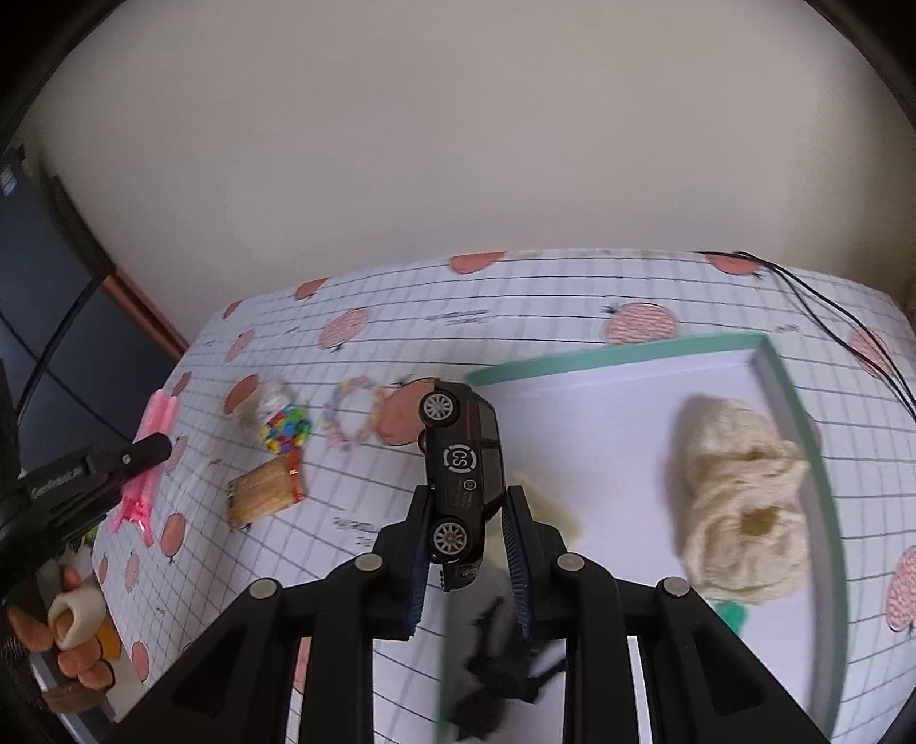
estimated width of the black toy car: 2.5 cm
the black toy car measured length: 6.7 cm
